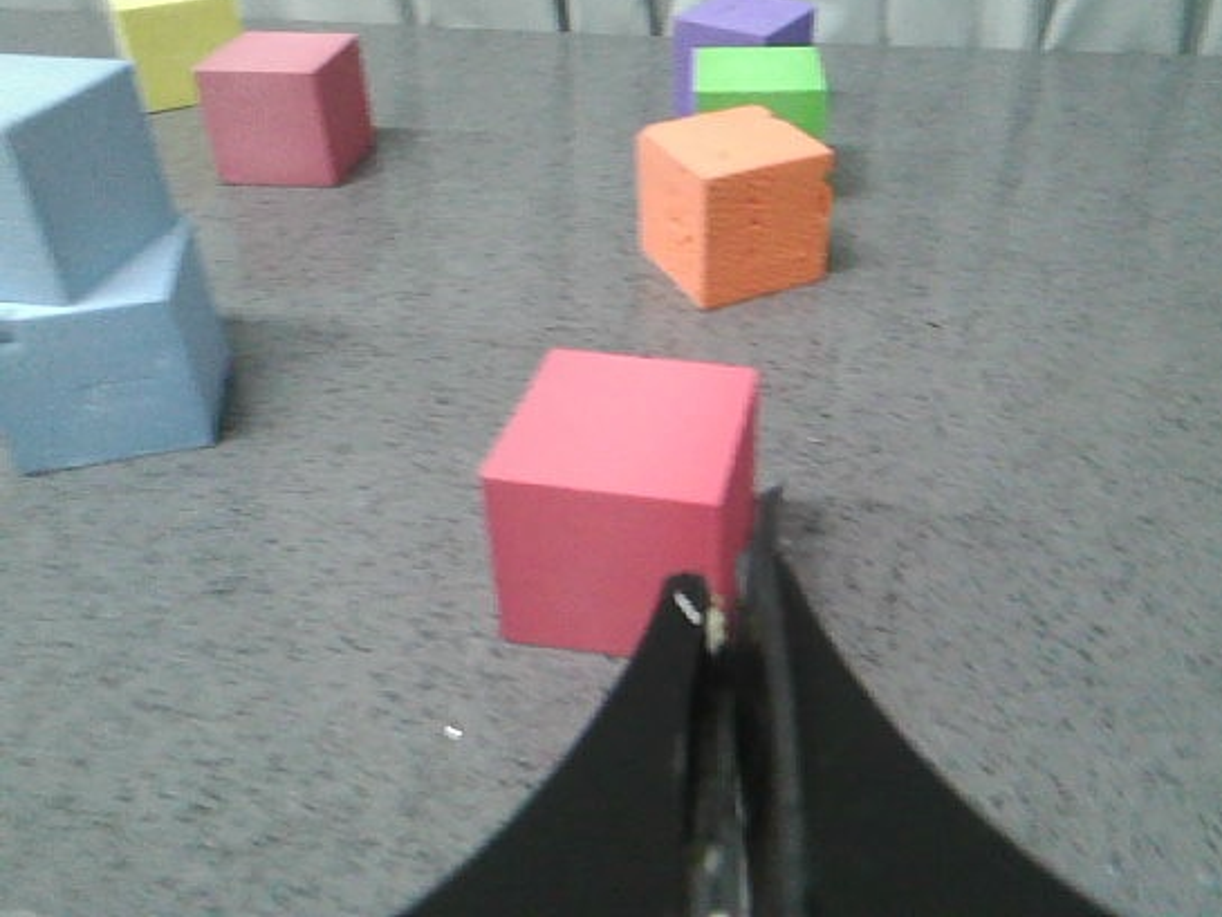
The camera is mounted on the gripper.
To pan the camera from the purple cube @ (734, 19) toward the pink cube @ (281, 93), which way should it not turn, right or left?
right
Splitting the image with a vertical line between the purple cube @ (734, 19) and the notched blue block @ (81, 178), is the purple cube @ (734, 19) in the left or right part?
right
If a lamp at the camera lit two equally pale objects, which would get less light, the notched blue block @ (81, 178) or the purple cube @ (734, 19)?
the purple cube
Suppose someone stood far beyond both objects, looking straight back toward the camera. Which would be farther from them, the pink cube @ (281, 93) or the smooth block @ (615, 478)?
the smooth block
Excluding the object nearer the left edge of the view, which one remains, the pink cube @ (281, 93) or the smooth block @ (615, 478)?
the smooth block
